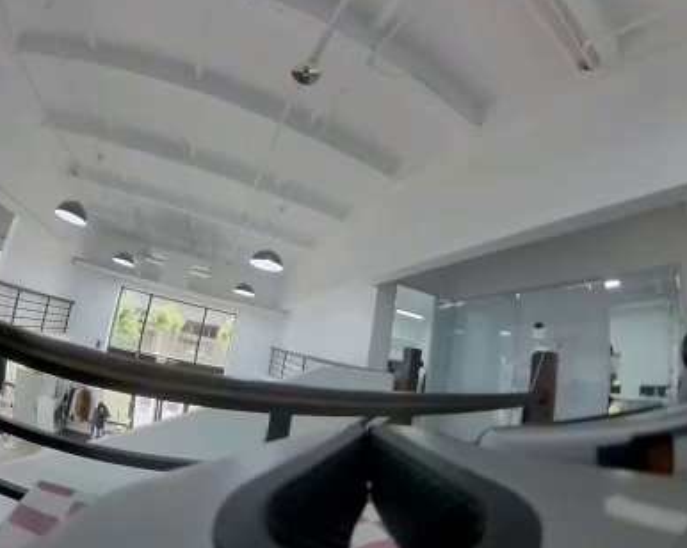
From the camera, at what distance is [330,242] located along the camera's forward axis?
529.5cm

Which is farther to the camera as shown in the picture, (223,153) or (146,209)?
(146,209)

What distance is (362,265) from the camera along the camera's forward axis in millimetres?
3900

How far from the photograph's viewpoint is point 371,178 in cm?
387.8

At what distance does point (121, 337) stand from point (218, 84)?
5.337m

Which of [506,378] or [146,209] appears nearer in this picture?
[506,378]

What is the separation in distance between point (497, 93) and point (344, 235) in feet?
10.497

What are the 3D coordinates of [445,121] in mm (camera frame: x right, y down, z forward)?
(1124, -1732, 2713)

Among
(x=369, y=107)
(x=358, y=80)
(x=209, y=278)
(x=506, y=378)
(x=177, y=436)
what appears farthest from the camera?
(x=209, y=278)

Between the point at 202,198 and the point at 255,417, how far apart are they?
167.02 inches

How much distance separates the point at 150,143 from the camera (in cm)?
345.2

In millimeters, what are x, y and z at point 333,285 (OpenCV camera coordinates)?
(-170, 198, 4623)

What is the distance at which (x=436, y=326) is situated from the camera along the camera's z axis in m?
4.508

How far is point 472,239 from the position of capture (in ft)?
7.156

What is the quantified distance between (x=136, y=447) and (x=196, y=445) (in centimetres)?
41.0

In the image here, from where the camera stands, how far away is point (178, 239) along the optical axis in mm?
5584

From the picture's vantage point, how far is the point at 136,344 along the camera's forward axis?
4.963 m

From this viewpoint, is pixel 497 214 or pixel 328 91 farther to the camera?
pixel 328 91

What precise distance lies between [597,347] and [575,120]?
2690 mm

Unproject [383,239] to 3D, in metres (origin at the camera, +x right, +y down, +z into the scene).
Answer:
(0.531, -0.468, 3.557)

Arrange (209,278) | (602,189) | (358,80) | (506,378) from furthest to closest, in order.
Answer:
(209,278) > (506,378) > (358,80) > (602,189)

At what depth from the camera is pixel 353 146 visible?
3342 millimetres

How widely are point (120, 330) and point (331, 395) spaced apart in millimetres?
6431
